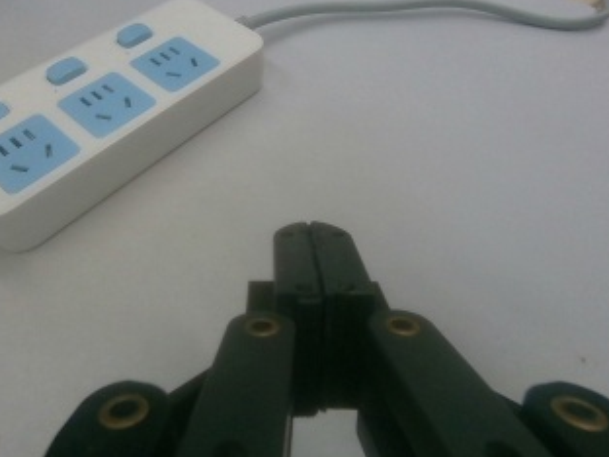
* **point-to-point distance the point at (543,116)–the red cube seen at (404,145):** No red cube in view
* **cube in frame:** No
